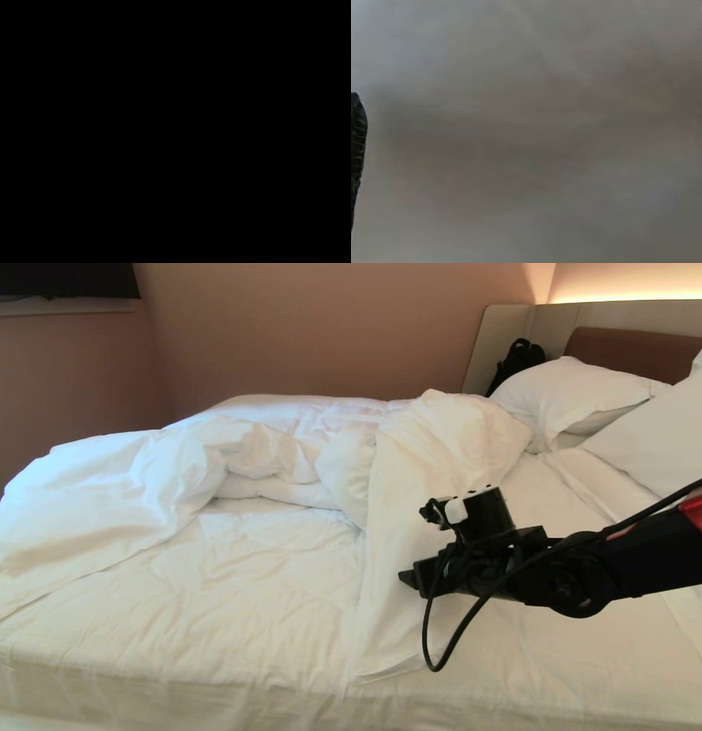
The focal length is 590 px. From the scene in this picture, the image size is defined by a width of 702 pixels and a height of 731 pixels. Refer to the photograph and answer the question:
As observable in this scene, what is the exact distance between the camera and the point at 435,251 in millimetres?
219

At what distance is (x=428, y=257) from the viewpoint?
0.720 ft

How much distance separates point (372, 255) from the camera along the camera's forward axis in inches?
8.71

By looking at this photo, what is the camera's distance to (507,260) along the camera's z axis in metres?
0.22

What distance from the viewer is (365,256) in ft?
0.73

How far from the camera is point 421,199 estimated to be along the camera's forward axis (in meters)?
0.22

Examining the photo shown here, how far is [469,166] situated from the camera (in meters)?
0.21
